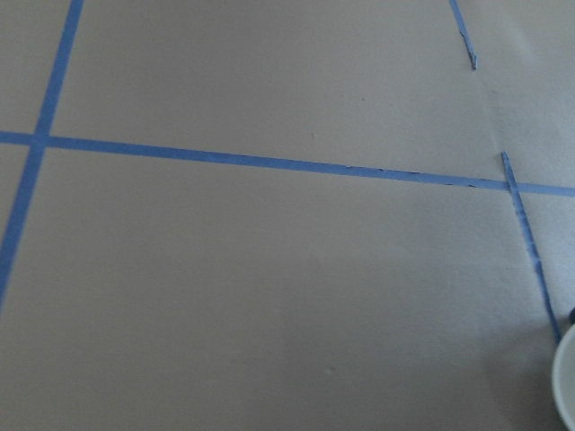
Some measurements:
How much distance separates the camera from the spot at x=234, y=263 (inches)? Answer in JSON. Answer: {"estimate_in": 11.6}
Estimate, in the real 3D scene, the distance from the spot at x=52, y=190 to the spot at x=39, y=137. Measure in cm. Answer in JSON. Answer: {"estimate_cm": 4.5}
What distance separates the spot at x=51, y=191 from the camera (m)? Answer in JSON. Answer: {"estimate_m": 0.284}
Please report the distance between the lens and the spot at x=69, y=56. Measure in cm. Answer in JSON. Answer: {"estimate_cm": 33.5}
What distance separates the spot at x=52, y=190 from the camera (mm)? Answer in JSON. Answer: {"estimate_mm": 284}
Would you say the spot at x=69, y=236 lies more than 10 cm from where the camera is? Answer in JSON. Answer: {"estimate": true}
